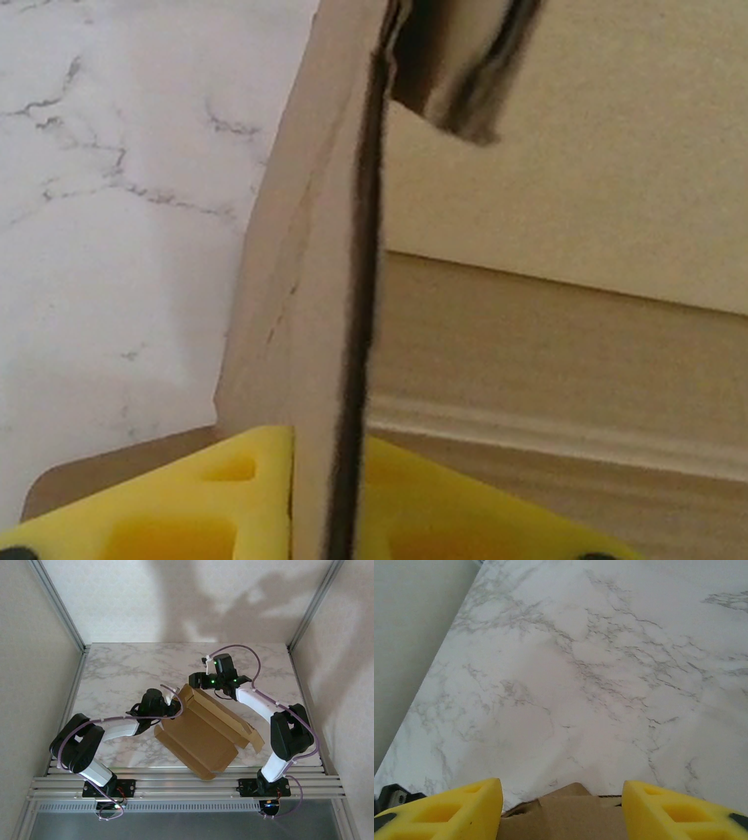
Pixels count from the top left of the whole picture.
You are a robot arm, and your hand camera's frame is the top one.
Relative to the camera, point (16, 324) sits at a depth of 18.4cm.
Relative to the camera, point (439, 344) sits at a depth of 19.7cm.
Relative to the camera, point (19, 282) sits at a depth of 18.9cm.
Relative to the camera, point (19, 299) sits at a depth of 18.7cm.
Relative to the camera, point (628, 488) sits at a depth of 21.9cm.
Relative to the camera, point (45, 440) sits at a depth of 17.5cm.
